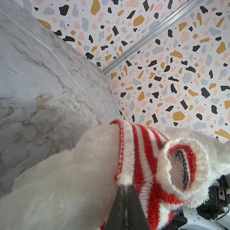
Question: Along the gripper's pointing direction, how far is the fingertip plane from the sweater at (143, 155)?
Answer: 0.020 meters

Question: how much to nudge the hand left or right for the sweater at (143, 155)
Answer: 0.015 meters right

